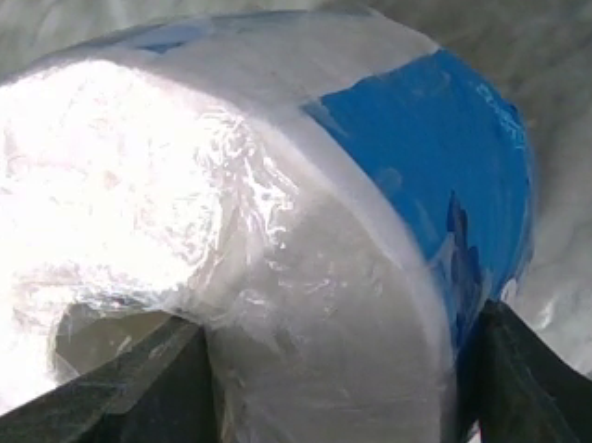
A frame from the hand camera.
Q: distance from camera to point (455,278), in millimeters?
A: 124 millimeters
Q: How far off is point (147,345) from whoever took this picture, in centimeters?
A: 11.8 centimeters
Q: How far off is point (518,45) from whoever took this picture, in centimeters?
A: 22.2 centimeters
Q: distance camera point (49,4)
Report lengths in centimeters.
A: 28.2 centimeters
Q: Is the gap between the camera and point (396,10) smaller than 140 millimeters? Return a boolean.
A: false
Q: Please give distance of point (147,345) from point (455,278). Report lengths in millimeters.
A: 47 millimeters
